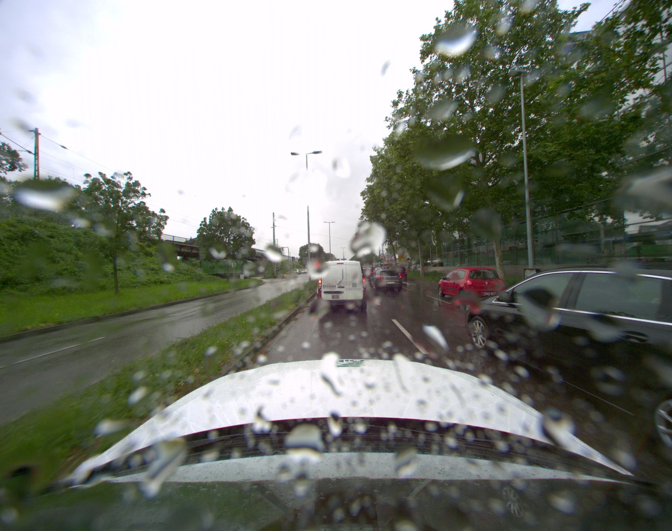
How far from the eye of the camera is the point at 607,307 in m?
2.45

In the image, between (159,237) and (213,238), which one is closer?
(159,237)

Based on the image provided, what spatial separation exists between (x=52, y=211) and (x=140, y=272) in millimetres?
50640

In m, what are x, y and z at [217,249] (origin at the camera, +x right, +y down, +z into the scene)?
(-14.88, -1.73, 30.45)

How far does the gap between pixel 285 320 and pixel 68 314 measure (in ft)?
30.0

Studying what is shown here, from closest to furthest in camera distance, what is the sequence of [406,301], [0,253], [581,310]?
[581,310] → [0,253] → [406,301]

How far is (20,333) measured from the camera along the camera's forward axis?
7.59 m

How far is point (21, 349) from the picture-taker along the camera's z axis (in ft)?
25.3

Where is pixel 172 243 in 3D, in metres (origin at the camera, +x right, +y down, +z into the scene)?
(-26.64, -3.23, 39.80)

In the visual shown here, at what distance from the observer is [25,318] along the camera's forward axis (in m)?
8.35

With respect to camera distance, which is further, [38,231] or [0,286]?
[38,231]

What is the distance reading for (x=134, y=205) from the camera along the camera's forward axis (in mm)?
15550

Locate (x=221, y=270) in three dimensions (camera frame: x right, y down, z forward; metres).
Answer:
(-22.86, 1.21, 48.04)

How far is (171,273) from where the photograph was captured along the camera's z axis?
2655 cm

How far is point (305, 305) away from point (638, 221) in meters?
21.1

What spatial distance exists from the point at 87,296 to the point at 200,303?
561 centimetres

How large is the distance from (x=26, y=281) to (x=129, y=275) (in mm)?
7298

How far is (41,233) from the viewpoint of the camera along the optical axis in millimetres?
19030

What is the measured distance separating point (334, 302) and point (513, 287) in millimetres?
5448

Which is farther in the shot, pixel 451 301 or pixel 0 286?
pixel 0 286

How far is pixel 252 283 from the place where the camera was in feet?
91.7

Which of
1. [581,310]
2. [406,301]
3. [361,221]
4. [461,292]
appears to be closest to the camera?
[581,310]

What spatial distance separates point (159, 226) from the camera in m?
16.3
